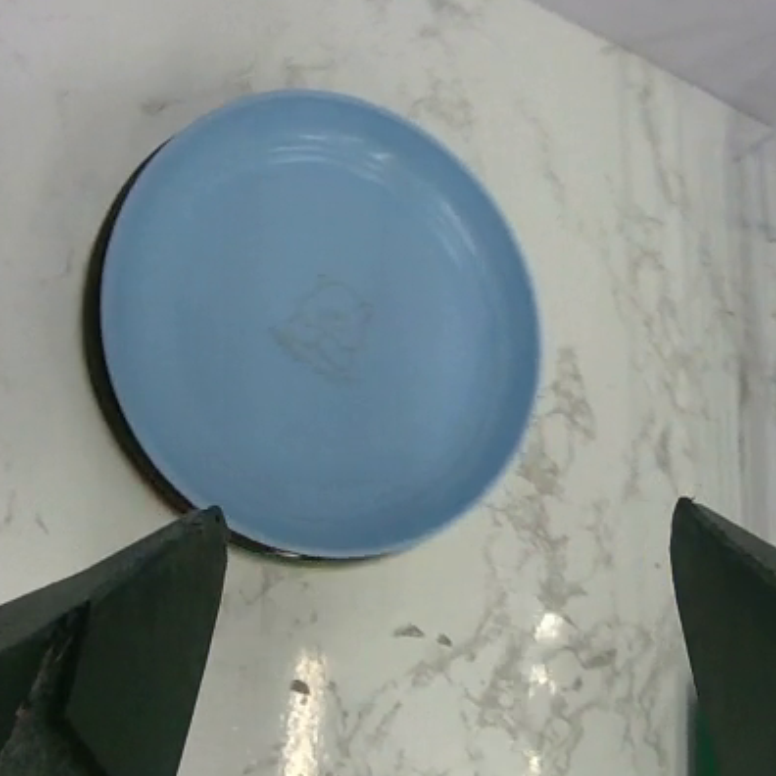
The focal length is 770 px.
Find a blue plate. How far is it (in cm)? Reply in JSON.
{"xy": [318, 322], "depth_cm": 34.6}
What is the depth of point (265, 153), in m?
0.331
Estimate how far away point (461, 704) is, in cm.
40.4
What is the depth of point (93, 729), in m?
0.093
